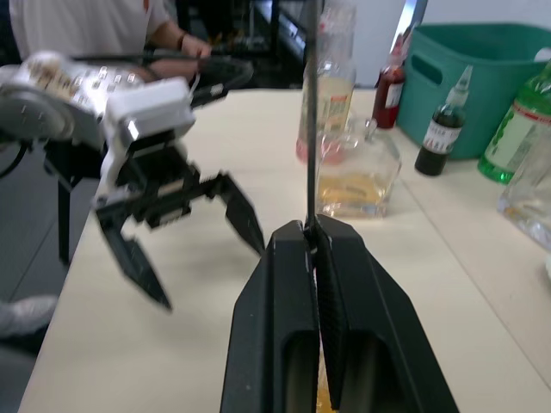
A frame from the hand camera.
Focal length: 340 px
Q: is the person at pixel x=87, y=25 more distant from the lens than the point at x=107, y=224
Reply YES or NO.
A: YES
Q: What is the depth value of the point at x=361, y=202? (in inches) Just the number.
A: 14.7
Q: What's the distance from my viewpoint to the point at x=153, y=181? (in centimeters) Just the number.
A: 21.9
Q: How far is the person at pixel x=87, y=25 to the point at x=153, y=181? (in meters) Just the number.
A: 0.813
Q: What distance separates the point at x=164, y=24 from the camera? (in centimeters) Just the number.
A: 104.2
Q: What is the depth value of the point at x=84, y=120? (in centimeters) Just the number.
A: 25.1
